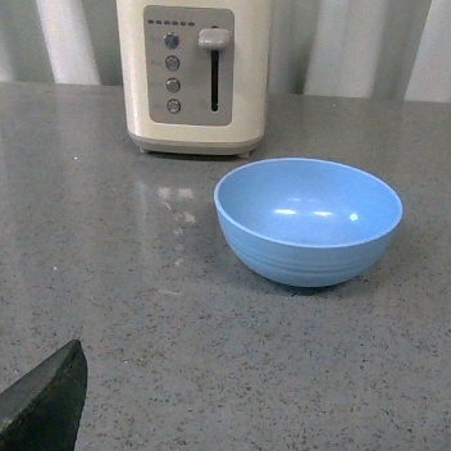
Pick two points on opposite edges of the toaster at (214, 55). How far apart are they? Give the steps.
Physical size ≈ 14.2 cm
Opposite edges: (121, 52), (267, 57)
Size in the image = √((267 − 121)² + (57 − 52)²) = 146 px
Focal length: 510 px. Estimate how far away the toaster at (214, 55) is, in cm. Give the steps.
Depth = focal length × physical size / size in the image = 510 × 14.2 / 146 = 49.6 cm
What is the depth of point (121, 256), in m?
0.40
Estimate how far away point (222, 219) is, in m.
0.35
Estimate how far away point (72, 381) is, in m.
0.09
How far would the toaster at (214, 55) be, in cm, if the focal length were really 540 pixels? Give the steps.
Depth = focal length × physical size / size in the image = 540 × 14.2 / 146 = 52.5 cm
